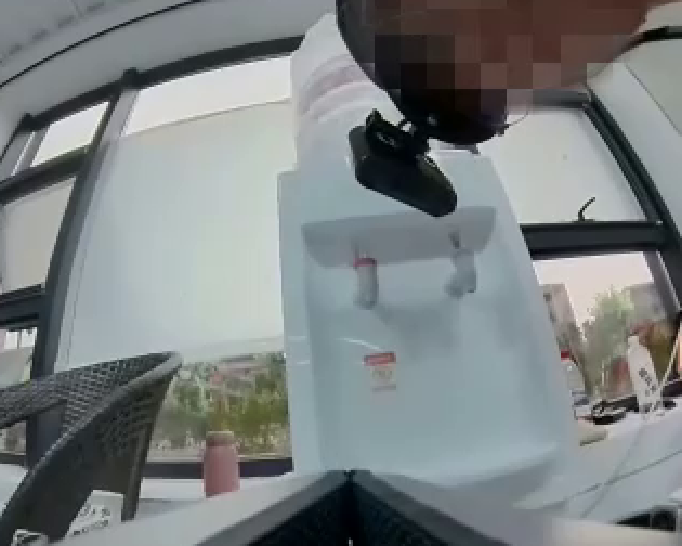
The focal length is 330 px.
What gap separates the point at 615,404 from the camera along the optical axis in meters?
0.787

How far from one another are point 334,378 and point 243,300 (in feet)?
2.619

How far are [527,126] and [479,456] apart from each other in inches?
60.80

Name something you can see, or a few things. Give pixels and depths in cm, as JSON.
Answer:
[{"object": "dispenser", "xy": [401, 330], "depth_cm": 35.6}]

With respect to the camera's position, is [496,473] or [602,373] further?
[602,373]

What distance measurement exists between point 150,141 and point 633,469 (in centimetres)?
213.5

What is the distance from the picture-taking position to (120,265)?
115.1cm

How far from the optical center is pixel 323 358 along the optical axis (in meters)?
0.334

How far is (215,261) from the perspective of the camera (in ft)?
3.716

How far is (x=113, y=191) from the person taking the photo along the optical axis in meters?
1.325

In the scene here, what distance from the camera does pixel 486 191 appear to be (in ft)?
1.303

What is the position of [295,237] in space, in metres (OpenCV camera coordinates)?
(-0.053, -0.042, 0.378)

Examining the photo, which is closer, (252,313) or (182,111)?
(252,313)

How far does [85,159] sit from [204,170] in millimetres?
642

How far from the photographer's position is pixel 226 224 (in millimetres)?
1197

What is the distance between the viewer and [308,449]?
277mm

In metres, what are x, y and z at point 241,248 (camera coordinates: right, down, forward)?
(-0.356, -0.093, 1.148)

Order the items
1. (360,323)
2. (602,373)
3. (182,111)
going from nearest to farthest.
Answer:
(360,323), (602,373), (182,111)
